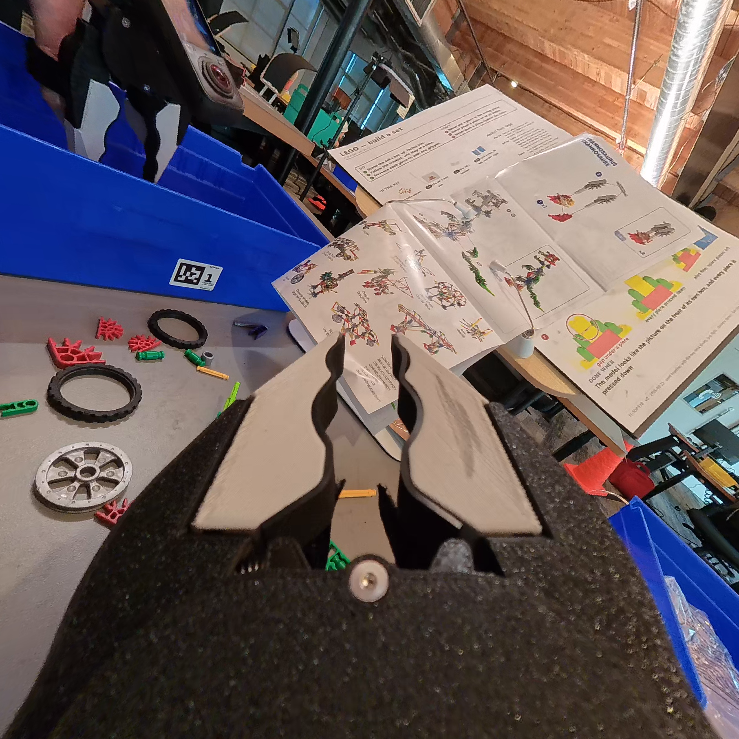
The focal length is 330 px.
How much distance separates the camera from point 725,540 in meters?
2.531

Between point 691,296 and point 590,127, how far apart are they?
21.456ft

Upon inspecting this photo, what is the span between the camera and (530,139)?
0.422 meters

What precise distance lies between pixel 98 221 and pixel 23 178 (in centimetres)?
4.2

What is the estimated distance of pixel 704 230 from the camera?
0.358 m

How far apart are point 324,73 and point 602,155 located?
93.7 centimetres

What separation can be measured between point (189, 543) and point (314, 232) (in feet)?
1.330

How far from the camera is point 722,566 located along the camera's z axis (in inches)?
117.18

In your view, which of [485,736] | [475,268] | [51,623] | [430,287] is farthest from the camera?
[475,268]

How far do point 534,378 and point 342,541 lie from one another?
0.210m

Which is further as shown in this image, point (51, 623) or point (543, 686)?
point (51, 623)

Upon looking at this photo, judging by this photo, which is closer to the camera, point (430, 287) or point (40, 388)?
point (40, 388)

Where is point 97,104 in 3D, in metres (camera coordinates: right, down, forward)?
(-0.220, -0.214, 0.269)

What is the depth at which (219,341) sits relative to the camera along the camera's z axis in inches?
12.35

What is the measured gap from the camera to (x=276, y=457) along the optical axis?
77 mm

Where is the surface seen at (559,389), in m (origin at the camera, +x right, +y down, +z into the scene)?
(0.167, 0.018, 0.286)

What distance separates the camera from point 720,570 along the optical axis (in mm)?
2969

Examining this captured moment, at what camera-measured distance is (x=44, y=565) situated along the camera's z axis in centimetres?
14.3

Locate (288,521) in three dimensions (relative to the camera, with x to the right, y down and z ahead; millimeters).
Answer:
(-16, 30, 65)

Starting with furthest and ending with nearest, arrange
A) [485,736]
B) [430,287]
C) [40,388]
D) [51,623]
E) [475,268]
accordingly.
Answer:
[475,268], [430,287], [40,388], [51,623], [485,736]

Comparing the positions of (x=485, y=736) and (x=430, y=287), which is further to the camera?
(x=430, y=287)

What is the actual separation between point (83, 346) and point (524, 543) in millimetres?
284

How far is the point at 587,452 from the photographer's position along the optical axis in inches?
148.01
